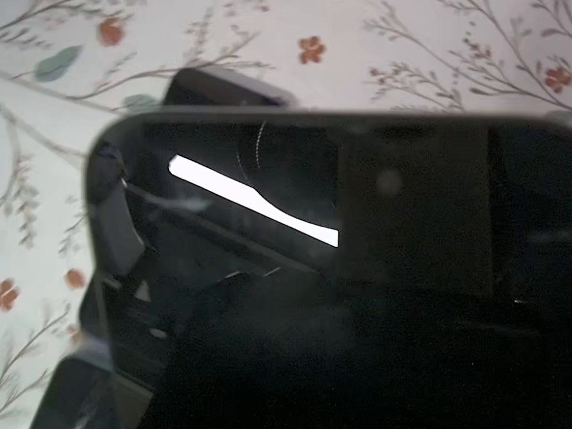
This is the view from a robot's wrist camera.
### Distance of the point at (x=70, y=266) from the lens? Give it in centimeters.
The depth is 24.3 cm.

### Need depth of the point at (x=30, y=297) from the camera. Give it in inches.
Roughly 9.5 in from the viewpoint.

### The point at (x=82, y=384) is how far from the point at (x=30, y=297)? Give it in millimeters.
My estimate is 55 mm.

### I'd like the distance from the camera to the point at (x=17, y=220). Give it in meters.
Depth: 0.249 m.

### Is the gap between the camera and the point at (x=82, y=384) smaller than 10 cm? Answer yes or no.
no

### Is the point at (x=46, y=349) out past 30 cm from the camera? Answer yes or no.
no

